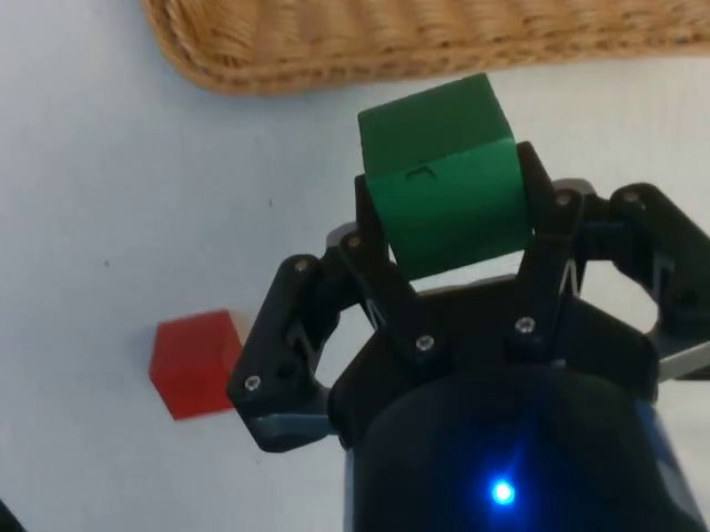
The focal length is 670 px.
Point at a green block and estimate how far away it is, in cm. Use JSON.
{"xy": [449, 194], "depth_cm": 19.2}
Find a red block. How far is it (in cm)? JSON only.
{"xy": [198, 348], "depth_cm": 44.4}
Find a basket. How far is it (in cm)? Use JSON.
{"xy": [237, 47], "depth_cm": 30.9}
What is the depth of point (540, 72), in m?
0.383
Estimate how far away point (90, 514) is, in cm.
60.1
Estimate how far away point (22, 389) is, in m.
0.499
